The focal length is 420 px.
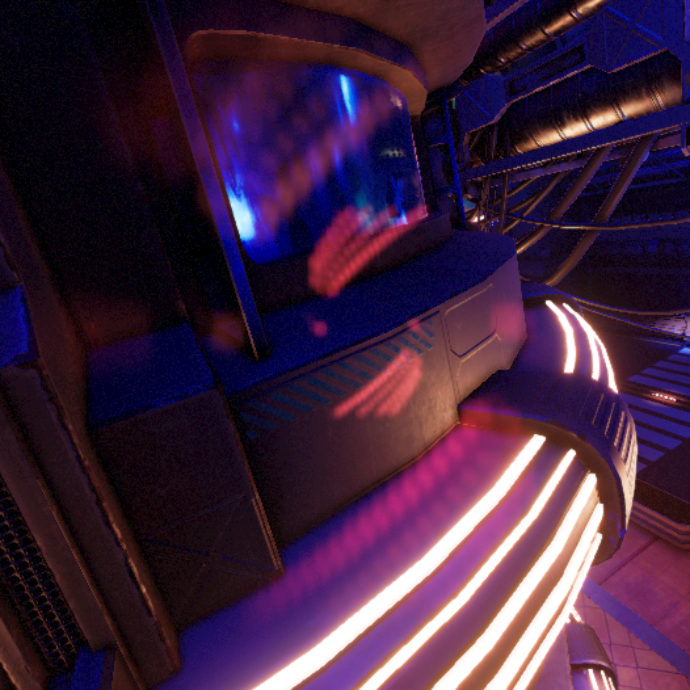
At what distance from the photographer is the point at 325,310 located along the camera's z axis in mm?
2037

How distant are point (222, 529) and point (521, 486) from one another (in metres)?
1.13

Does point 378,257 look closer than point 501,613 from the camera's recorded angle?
No

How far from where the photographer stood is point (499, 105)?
21.3 feet

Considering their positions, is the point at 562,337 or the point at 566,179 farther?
the point at 566,179

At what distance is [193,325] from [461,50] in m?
3.26

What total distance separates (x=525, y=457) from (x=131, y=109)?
2.16 metres

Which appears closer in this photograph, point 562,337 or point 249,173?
point 249,173

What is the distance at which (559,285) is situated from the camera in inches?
1206

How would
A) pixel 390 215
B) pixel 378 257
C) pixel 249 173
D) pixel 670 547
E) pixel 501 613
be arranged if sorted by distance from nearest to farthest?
pixel 501 613, pixel 249 173, pixel 378 257, pixel 390 215, pixel 670 547

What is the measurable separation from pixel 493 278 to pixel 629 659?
11.4 metres

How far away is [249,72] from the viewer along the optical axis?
84.7 inches

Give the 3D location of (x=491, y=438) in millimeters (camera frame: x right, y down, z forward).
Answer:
(714, 449, 2006)

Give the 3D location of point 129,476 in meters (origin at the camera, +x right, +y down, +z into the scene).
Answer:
(-0.63, 0.39, 1.31)

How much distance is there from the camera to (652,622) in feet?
32.0

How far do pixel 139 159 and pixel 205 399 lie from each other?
42.4 inches

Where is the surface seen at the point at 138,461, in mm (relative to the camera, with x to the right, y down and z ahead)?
(-606, 340, 1310)

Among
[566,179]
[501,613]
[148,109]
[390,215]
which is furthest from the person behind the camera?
[566,179]

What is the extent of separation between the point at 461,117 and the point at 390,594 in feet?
26.1

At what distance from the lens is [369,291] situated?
2.22m

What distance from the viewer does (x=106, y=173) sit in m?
1.60

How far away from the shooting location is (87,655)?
119 cm

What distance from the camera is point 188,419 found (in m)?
1.34
